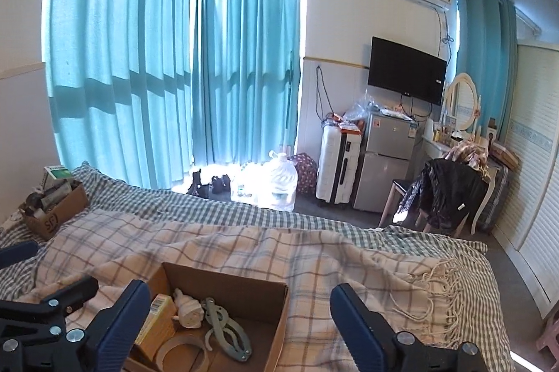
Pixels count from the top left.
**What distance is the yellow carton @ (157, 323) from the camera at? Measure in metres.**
Maybe 0.353 m.

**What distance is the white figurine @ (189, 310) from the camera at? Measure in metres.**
Maybe 0.394 m.

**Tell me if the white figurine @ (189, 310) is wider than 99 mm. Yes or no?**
no

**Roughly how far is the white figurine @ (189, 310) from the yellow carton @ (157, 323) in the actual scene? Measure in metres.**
Close to 0.061 m.

